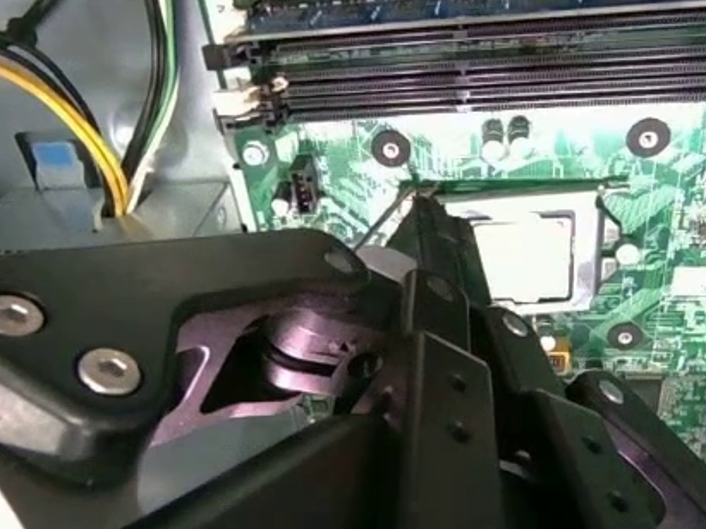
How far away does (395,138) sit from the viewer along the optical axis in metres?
0.21

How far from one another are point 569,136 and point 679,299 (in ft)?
0.24

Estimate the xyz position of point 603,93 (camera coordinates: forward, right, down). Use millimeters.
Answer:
(185, 69, -47)

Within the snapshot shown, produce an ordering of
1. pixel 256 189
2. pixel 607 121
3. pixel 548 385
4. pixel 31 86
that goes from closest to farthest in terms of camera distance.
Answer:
pixel 548 385 < pixel 31 86 < pixel 607 121 < pixel 256 189

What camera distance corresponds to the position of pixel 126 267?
8.8cm

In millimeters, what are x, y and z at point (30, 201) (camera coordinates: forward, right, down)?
(245, -114, -22)

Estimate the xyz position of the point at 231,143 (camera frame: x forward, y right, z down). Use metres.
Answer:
(0.231, -0.041, -0.040)

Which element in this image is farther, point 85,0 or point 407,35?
point 85,0

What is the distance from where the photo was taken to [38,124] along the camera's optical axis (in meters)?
0.24

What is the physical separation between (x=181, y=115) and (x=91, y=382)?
17.2 centimetres

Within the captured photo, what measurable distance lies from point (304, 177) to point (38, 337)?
0.14 m

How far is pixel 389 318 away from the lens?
117mm

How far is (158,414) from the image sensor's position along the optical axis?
7.2 cm

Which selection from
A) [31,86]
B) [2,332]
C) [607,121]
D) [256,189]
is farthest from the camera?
[256,189]

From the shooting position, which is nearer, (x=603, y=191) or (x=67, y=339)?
(x=67, y=339)

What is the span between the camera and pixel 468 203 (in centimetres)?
21.0

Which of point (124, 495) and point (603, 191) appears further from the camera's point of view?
point (603, 191)

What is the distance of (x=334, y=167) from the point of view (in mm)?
218

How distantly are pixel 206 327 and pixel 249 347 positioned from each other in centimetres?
2.1

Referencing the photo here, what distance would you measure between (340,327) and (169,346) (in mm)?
37

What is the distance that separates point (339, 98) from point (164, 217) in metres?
0.07

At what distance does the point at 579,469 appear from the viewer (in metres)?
0.09

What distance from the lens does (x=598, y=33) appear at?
0.595ft
